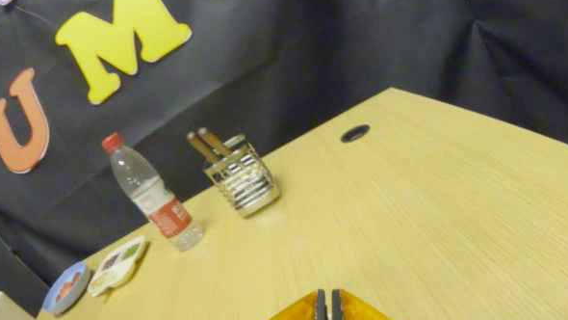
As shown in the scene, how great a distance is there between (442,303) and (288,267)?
175mm

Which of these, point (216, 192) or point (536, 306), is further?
point (216, 192)

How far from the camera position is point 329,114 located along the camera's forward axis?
832 mm

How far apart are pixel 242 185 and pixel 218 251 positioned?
11.8 centimetres

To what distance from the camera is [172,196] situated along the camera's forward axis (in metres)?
0.478

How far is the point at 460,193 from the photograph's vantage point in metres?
0.279

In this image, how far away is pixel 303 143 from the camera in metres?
0.715

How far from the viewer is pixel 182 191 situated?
33.54 inches

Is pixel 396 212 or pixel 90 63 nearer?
pixel 396 212

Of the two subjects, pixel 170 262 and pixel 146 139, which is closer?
pixel 170 262

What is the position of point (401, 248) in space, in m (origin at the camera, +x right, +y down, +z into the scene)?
(0.104, 0.093, 0.257)

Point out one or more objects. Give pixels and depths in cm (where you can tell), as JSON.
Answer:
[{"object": "metal holder", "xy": [244, 177], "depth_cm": 46.5}, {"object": "water bottle", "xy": [152, 193]}, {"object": "wooden table", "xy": [487, 238], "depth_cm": 20.7}, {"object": "white tray", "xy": [119, 265], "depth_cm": 53.2}, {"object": "small blue plate", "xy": [64, 287]}]

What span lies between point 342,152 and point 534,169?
0.339 meters

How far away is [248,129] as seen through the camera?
825 mm

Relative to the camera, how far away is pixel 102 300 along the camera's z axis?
1.478ft

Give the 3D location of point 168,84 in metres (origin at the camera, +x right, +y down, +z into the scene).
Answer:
(-0.314, -0.224, 0.766)

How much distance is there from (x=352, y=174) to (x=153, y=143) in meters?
0.593

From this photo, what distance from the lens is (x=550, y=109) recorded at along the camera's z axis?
1.811ft
